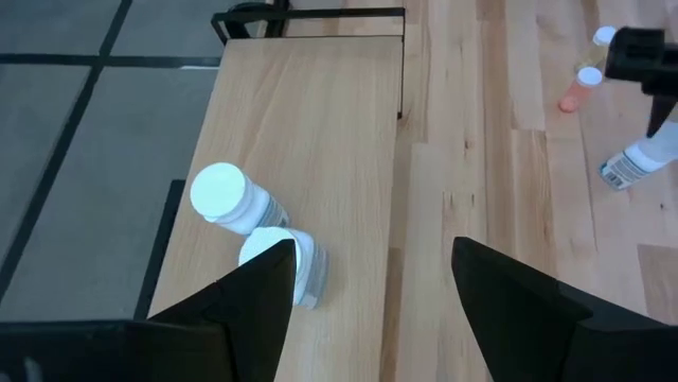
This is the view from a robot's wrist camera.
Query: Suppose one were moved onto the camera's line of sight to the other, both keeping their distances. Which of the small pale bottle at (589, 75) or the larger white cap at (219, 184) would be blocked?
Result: the small pale bottle
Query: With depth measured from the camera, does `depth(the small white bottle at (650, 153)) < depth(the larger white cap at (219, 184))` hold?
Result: no
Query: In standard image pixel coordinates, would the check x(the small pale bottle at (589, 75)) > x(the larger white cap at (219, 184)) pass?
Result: yes
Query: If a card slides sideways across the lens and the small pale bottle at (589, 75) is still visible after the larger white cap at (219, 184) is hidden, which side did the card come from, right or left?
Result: left
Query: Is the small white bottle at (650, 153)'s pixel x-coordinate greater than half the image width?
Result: yes
